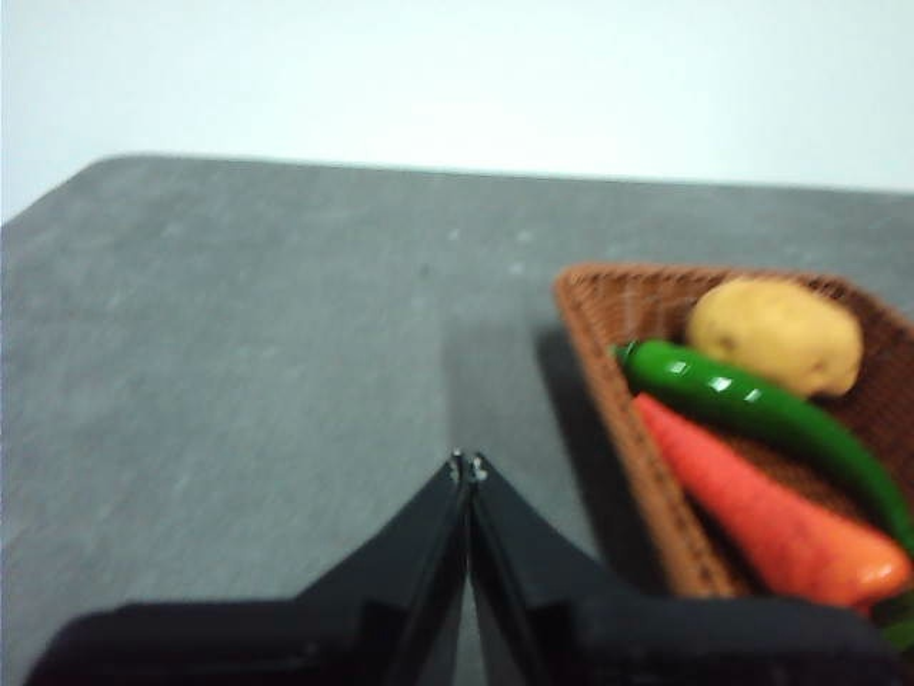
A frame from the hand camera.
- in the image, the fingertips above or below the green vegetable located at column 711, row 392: below
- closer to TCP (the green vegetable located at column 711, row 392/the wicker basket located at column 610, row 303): green vegetable
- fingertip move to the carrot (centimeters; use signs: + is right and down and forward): (12.2, 8.2, 8.8)
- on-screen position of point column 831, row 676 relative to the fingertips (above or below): below
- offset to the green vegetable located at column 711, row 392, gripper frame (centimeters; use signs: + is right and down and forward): (12.4, 6.9, 19.8)
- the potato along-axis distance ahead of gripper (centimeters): 22.1
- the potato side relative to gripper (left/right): right
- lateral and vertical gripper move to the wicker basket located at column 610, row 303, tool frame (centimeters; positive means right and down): (8.6, 4.5)
